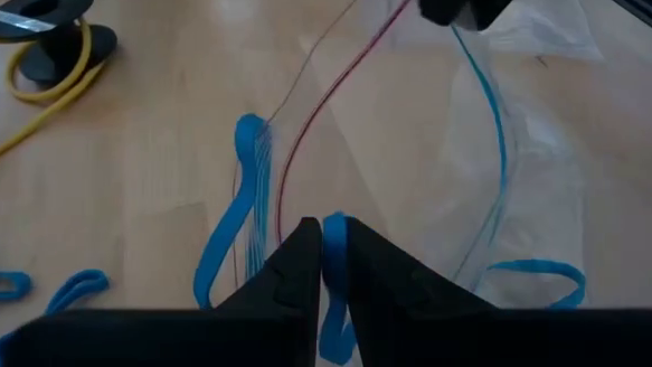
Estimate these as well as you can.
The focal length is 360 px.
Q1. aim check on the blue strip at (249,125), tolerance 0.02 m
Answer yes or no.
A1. No

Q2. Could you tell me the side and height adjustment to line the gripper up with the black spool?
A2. Left 0.176 m, up 0.067 m

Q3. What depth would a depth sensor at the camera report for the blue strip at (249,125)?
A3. About 0.221 m

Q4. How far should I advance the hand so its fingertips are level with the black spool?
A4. About 0.145 m

